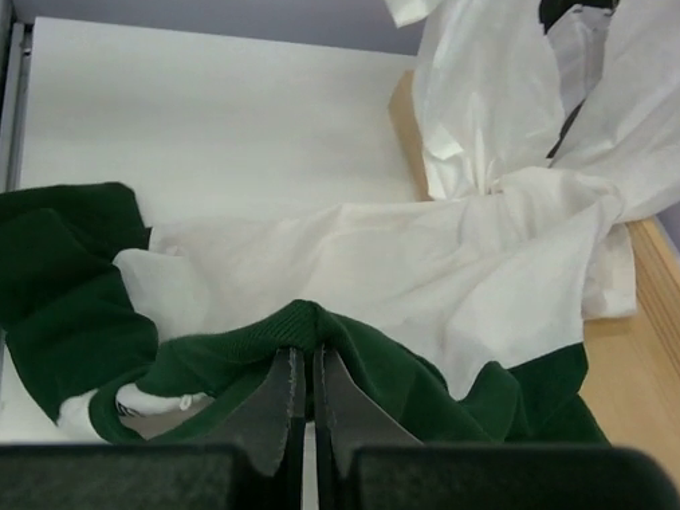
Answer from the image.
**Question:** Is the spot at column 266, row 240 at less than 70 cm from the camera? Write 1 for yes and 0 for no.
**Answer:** 1

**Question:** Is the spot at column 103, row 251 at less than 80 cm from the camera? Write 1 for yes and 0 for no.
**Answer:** 1

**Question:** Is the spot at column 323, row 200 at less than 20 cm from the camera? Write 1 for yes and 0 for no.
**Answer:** 0

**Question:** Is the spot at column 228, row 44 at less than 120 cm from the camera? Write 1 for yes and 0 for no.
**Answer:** 1

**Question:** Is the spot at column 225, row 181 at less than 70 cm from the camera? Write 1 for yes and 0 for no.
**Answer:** 1

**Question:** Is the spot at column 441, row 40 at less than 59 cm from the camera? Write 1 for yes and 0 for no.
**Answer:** 1

